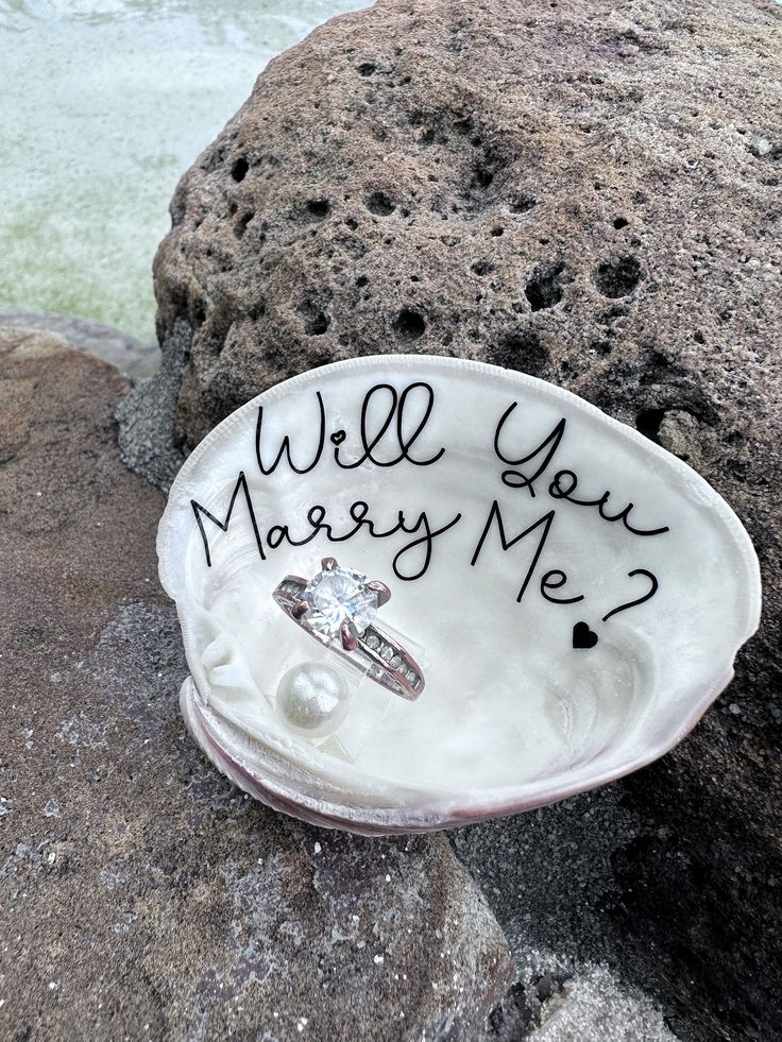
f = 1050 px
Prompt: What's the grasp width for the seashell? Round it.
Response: 3 in

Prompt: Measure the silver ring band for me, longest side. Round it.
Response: 1 in

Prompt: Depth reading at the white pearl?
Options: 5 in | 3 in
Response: 5 in

